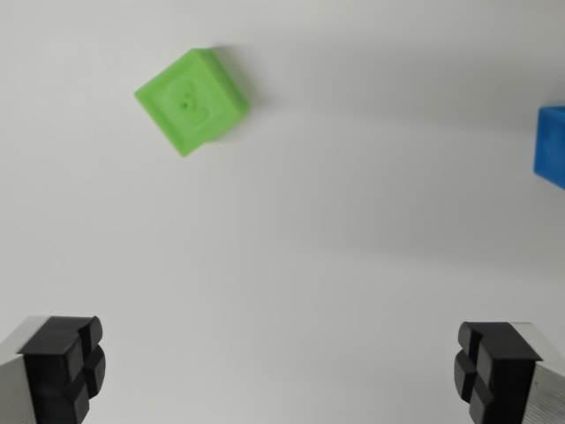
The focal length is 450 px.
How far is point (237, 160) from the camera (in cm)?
38.2
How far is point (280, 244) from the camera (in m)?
0.405
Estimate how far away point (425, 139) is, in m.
0.368
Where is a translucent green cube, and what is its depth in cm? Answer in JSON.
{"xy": [192, 99], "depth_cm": 31.8}
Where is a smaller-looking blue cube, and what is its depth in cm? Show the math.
Location: (550, 150)
Edges: (549, 107), (549, 180)
Span in pixels = 180 - 107 = 73 px
Real span: about 5.6 cm
Distance from the camera = focal length * real span / span in pixels = 450 * 5.6 / 73 = 34.5 cm
